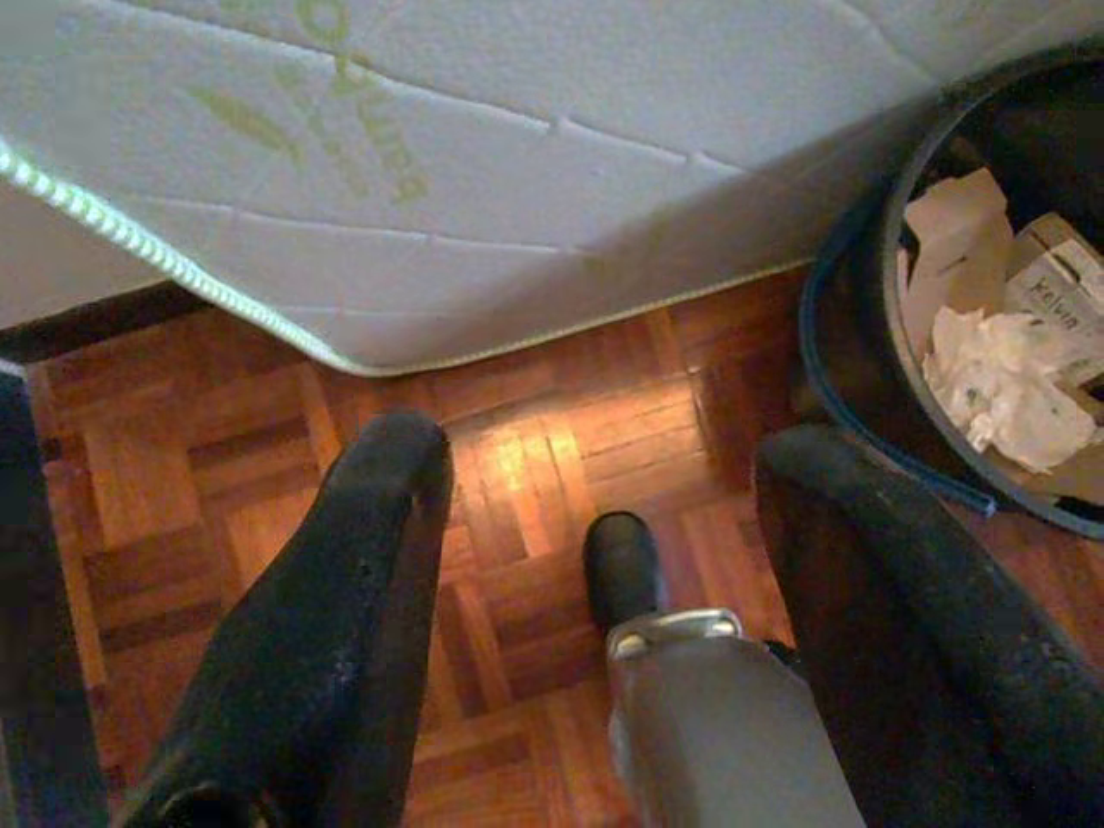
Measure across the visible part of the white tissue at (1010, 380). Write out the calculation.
True span ≈ 12.5 cm
Edge pixels: (967, 315), (1063, 460)
Apparent span = √((1063 − 967)² + (460 − 315)²) = 174 px
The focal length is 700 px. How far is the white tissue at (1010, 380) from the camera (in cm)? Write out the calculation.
Depth = focal length × true span / apparent span = 700 × 12.5 / 174 = 50.3 cm
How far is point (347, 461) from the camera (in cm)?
8.4
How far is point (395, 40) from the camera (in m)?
0.25
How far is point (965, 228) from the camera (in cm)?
49.6
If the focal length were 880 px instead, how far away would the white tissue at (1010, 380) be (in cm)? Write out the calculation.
Depth = focal length × true span / apparent span = 880 × 12.5 / 174 = 63.2 cm
